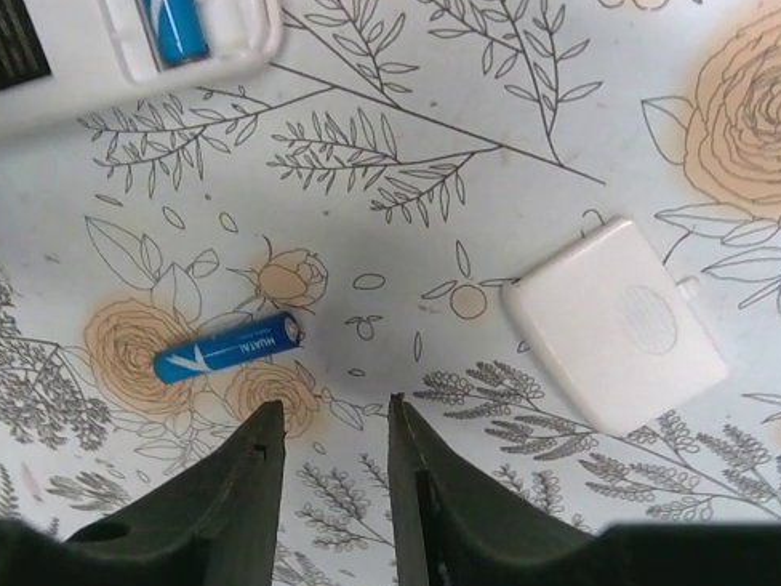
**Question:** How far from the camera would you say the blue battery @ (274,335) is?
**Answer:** About 169 millimetres.

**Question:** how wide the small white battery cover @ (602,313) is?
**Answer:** Approximately 34 millimetres.

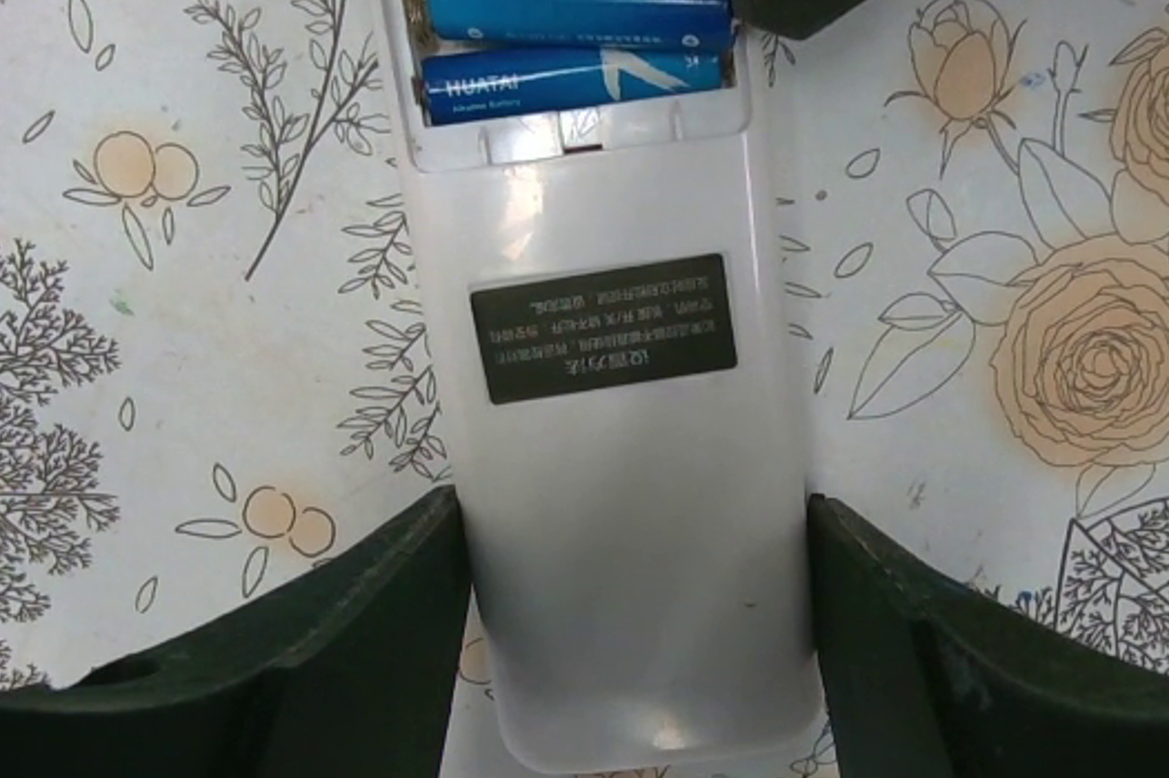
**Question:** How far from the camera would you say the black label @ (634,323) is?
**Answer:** About 127 millimetres.

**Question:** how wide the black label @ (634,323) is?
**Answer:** Approximately 16 millimetres.

